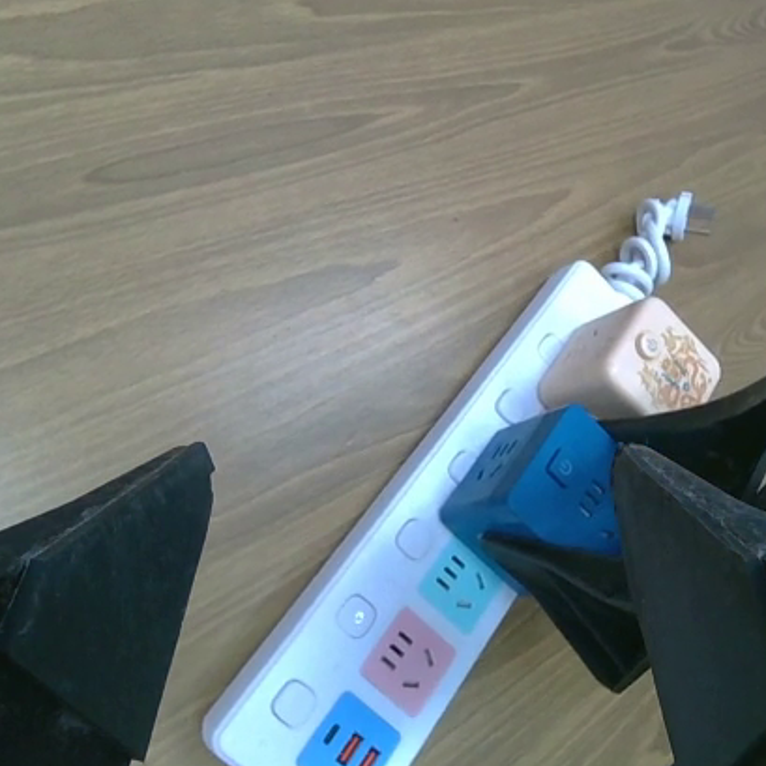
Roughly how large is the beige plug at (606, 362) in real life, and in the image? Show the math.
Real size ≈ 7.6 cm
Edge pixels: (548, 373), (705, 346)
Size in the image = √((705 - 548)² + (373 - 346)²) = 159 px
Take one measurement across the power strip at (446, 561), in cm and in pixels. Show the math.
Real size ≈ 7.9 cm
Edge pixels: (373, 504), (506, 608)
Size in the image = √((506 - 373)² + (608 - 504)²) = 169 px
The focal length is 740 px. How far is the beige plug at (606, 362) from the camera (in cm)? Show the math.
Depth = focal length × real size / size in the image = 740 × 7.6 / 159 = 35.4 cm
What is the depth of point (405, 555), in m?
0.328
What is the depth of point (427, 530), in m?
0.335
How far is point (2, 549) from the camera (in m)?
0.091
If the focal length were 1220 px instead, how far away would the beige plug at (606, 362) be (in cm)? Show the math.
Depth = focal length × real size / size in the image = 1220 × 7.6 / 159 = 58.3 cm
